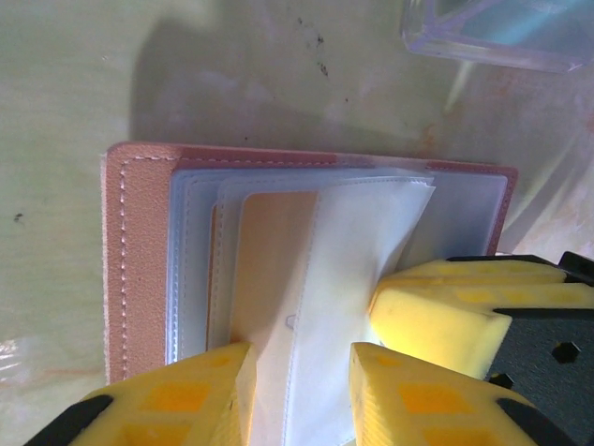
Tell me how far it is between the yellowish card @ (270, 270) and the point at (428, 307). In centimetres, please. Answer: Roughly 4.8 centimetres in a straight line.
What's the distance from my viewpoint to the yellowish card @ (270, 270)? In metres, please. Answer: About 0.101 metres from the camera.
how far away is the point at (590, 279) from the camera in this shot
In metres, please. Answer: The camera is 0.124 metres from the point at (590, 279).
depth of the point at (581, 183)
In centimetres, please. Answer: Somewhere near 20.9 centimetres.
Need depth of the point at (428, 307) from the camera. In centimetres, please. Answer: About 10.8 centimetres from the camera.
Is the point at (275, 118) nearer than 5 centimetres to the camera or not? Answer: nope
